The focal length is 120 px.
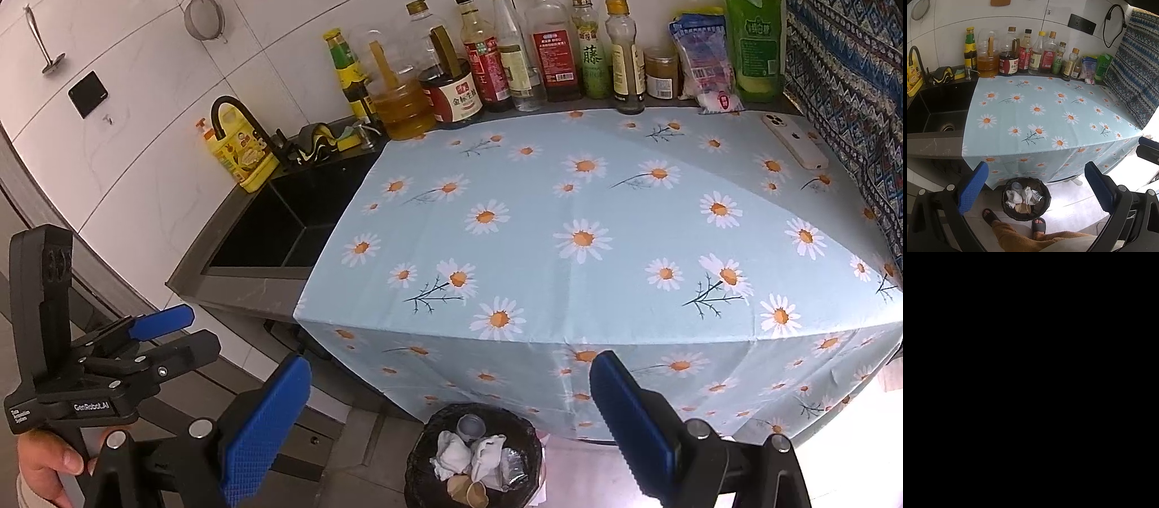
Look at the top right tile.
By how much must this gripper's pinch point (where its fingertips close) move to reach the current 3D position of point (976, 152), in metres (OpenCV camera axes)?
(-0.163, 0.035, 0.172)

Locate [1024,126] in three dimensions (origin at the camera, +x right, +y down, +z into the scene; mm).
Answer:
(-26, 3, 384)

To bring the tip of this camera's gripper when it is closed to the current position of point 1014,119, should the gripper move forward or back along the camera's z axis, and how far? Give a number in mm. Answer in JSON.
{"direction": "forward", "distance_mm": 266}

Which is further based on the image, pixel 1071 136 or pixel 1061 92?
pixel 1061 92

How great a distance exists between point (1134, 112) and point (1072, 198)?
38.62 inches

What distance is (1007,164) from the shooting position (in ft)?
1.249

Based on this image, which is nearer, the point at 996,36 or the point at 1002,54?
the point at 996,36

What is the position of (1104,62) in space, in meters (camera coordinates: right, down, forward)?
(0.480, -0.440, 0.619)

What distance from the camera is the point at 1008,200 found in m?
0.537

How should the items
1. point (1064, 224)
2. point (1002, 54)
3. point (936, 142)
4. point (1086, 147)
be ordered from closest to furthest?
point (936, 142), point (1086, 147), point (1002, 54), point (1064, 224)

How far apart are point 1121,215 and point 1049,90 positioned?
0.542 meters

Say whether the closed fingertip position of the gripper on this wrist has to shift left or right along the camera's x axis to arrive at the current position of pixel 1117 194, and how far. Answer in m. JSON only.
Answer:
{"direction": "right", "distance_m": 0.055}

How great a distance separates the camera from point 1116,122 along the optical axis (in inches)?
19.15

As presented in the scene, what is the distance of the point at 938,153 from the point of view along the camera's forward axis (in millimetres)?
274

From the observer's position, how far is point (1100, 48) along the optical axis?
568mm

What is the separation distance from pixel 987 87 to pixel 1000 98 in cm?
10.6

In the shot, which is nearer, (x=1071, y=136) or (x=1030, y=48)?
(x=1071, y=136)

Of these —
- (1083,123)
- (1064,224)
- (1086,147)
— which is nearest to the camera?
(1086,147)

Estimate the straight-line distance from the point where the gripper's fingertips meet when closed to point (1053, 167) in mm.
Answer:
386

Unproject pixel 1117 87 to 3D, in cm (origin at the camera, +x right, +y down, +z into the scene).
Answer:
(58.1, -27.4, 65.3)

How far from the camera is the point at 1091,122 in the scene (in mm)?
448

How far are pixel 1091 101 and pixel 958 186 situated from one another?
2.025 ft

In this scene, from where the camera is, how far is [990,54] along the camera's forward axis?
45.7 centimetres

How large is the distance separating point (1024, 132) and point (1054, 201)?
961mm

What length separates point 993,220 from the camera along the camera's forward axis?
0.725 metres

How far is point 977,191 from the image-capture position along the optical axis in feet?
0.272

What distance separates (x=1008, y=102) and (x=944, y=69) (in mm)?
433
